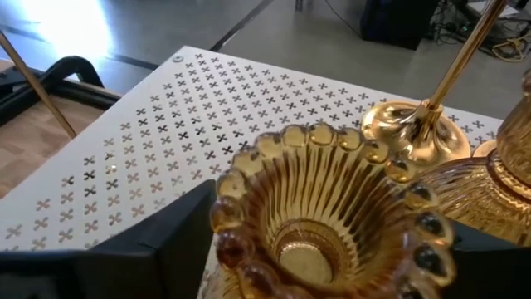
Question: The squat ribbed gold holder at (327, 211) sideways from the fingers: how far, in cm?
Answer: 1.1 cm to the right.

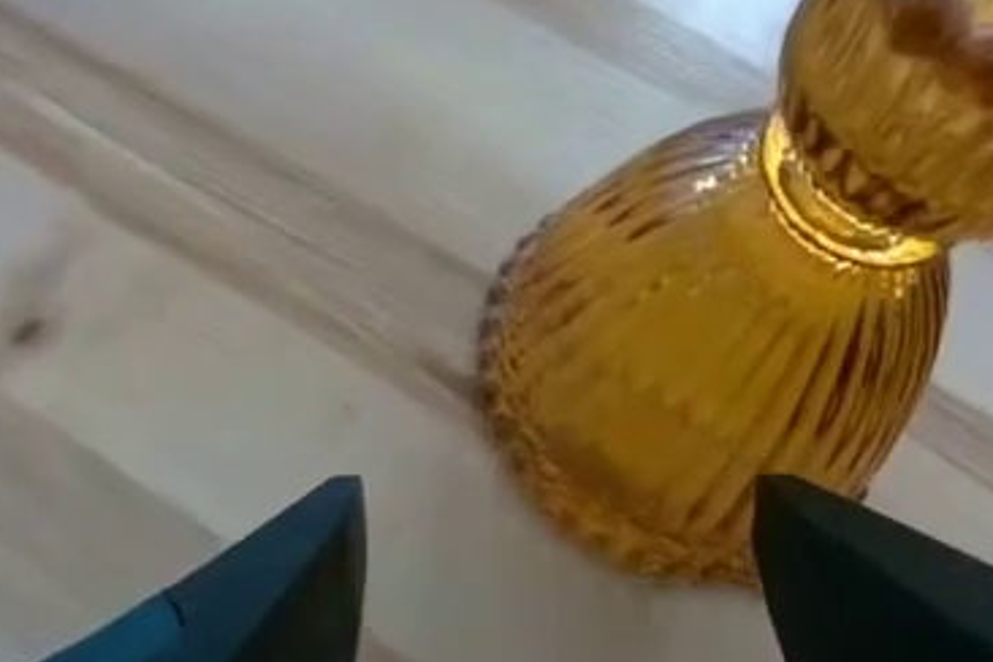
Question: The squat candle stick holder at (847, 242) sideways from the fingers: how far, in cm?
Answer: 2.8 cm to the right.

